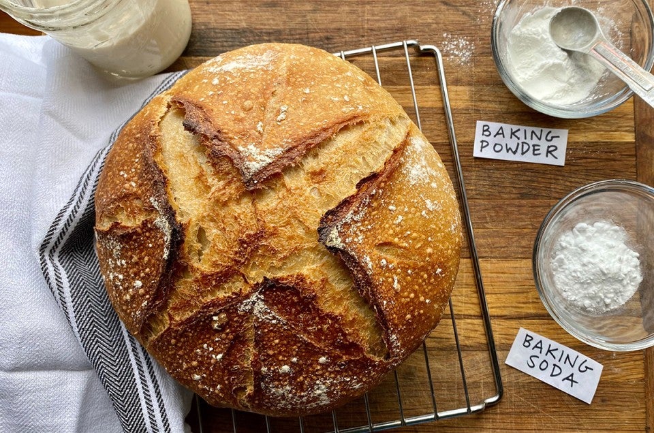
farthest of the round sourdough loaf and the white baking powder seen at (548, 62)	the white baking powder
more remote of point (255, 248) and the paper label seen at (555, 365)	the paper label seen at (555, 365)
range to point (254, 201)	41.7 cm
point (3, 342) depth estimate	46.7 cm
